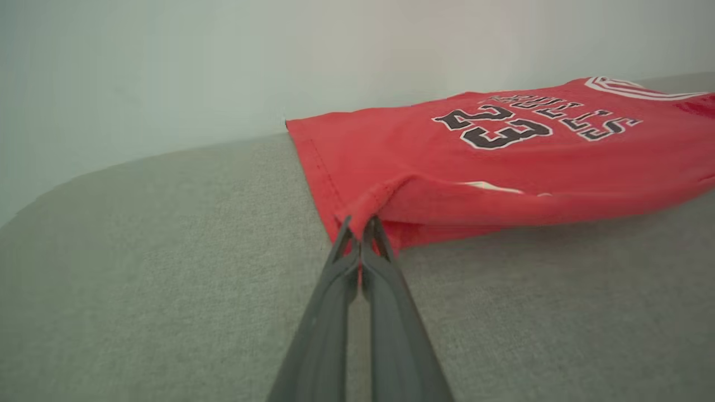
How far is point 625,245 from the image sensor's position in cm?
14.4

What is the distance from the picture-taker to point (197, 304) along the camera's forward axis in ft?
0.476

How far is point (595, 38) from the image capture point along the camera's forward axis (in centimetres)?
43.9

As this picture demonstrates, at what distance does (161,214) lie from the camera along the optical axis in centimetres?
20.4

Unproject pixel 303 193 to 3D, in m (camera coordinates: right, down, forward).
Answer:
(-0.037, 0.000, 0.200)

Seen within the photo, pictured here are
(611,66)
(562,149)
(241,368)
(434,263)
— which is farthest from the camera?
(611,66)

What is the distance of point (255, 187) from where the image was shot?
0.213 metres

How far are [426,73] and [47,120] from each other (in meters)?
0.564

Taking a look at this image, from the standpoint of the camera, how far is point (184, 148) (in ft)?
1.440

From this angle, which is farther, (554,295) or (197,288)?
(197,288)

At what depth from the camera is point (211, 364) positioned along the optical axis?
12.3cm

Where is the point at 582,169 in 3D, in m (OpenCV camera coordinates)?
(0.148, -0.016, 0.173)

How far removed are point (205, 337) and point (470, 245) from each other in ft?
0.477

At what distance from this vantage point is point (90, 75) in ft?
1.135

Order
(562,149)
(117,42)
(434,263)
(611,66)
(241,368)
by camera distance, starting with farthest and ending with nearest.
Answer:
(611,66), (117,42), (562,149), (434,263), (241,368)

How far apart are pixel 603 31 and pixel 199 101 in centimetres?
65.9

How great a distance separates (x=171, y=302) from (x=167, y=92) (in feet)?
1.147

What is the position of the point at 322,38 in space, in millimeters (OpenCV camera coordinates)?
(-44, -213, 371)

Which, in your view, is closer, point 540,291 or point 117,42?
point 540,291

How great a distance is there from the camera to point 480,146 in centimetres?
21.4

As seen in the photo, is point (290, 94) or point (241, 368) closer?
point (241, 368)

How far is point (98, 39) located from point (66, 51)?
0.152 feet

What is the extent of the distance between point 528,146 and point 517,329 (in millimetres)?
138
